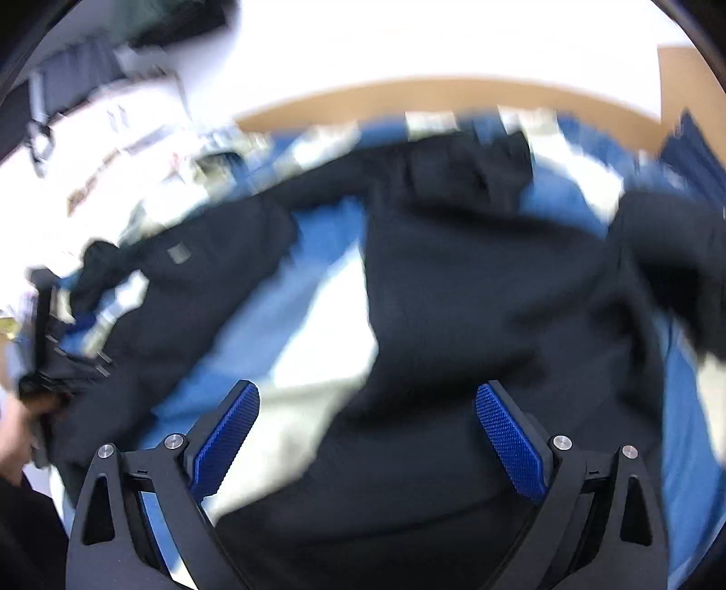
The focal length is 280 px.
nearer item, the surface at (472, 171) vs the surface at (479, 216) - The surface at (479, 216).
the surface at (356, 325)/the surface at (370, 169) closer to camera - The surface at (356, 325).
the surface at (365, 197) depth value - 0.38m.
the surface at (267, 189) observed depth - 0.46m.
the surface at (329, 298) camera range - 0.25m.
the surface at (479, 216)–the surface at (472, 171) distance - 0.12m.
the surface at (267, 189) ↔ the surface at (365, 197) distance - 0.20m.
